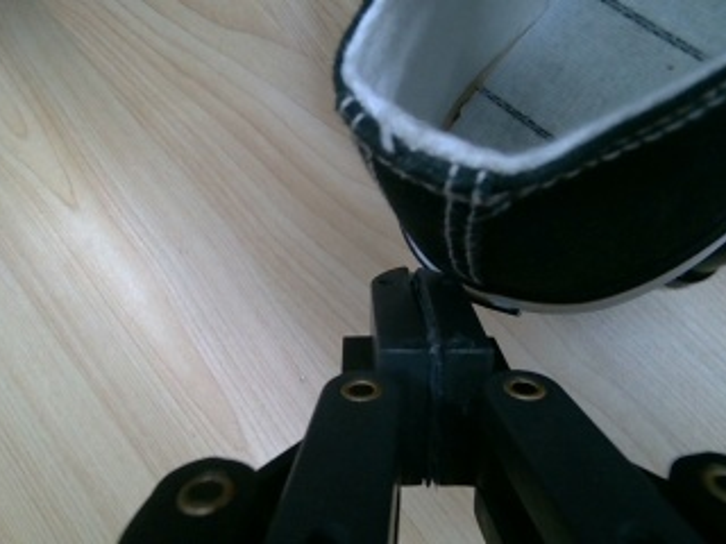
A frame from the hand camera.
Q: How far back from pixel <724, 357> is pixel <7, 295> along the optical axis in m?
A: Around 0.031 m.
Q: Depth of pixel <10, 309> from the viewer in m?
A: Around 0.232 m.
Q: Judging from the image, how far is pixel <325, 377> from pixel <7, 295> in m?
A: Around 0.156 m.
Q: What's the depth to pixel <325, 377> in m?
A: Around 0.214 m.
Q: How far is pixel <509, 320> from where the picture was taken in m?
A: Around 0.212 m.
